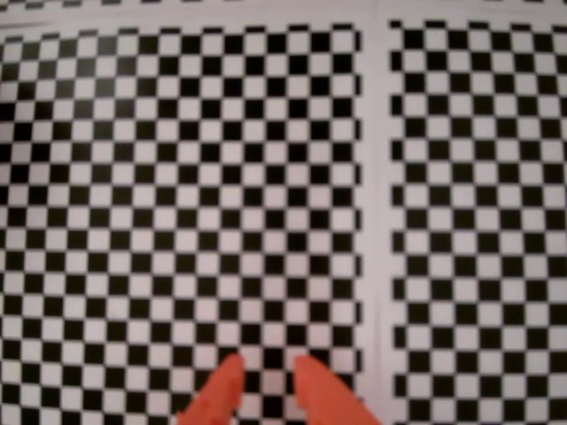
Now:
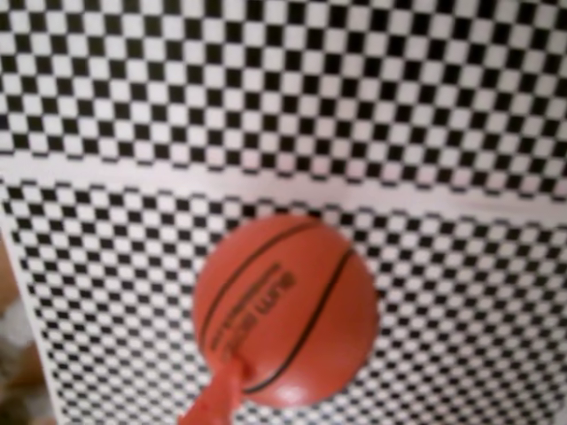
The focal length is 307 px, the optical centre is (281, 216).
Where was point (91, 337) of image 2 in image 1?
out of view
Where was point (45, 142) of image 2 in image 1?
out of view
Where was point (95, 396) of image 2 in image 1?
out of view
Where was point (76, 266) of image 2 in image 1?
out of view
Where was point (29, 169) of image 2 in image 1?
out of view
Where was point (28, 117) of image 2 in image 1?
out of view
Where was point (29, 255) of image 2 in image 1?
out of view
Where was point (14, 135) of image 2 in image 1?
out of view
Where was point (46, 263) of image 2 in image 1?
out of view
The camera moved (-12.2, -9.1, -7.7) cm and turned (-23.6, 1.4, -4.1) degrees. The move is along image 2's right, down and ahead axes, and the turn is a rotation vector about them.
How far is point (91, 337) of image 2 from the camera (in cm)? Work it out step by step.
Same point in image 1: out of view, so can't triangulate
Estimated depth ≈ 15.3 cm
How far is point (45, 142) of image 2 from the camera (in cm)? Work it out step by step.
Same point in image 1: out of view, so can't triangulate
Estimated depth ≈ 11.3 cm
